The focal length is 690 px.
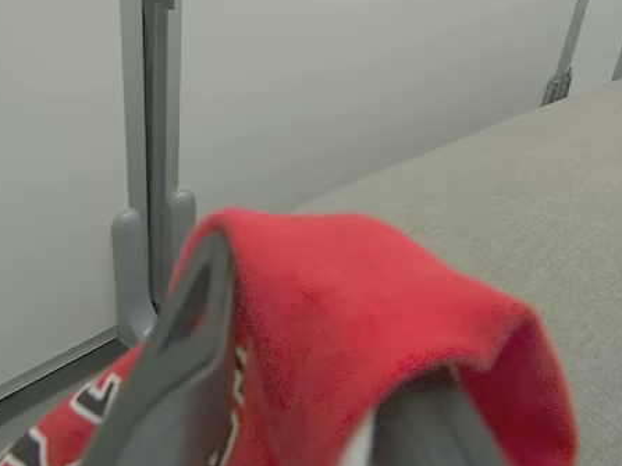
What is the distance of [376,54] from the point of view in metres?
1.01

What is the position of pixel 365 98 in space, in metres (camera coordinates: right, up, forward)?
(0.083, 0.207, 1.033)

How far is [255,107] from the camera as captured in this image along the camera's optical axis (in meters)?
0.87

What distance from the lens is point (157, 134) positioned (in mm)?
782

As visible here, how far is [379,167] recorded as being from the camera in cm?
115.6

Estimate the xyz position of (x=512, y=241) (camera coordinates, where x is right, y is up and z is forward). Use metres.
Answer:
(0.166, -0.006, 0.564)

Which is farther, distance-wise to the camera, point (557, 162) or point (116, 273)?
point (116, 273)

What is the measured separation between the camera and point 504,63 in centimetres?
130.3

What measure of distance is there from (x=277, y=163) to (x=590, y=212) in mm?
463

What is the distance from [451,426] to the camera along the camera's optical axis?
7.3 cm

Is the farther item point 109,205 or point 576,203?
point 109,205

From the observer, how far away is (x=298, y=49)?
2.887 ft

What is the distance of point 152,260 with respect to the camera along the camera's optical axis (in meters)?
0.87

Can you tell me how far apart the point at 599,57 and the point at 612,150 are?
80.0 centimetres

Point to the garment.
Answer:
(383, 309)

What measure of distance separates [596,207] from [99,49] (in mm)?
502

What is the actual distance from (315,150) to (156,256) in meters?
0.29

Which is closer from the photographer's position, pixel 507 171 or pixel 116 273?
pixel 507 171
